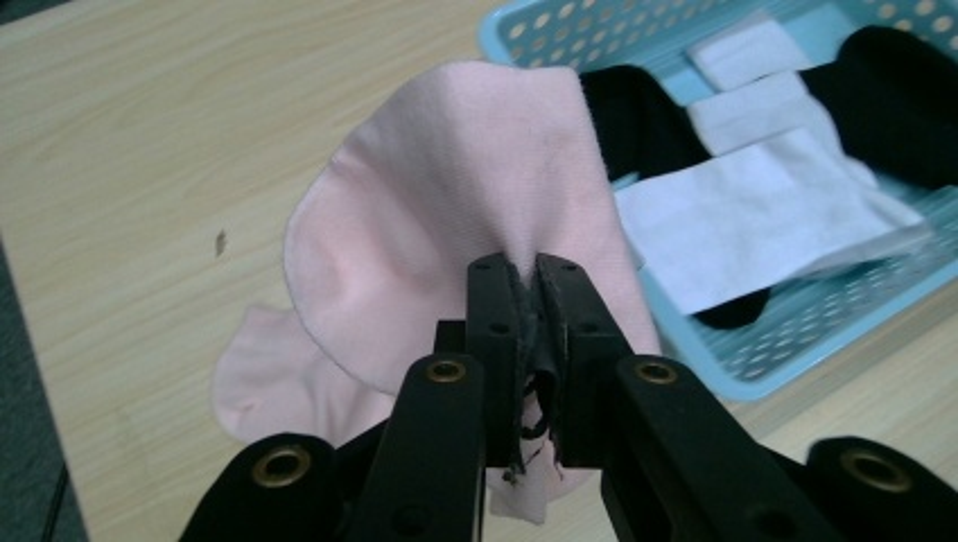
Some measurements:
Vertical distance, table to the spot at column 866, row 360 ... 0 mm
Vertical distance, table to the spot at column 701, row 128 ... 20 mm
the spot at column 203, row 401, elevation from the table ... 0 mm
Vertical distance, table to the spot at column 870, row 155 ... 21 mm
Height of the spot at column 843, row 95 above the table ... 28 mm
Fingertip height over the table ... 167 mm
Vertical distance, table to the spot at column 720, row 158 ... 27 mm
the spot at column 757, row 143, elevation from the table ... 34 mm
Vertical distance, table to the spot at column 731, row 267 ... 20 mm
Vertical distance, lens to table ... 278 mm
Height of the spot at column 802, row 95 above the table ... 31 mm
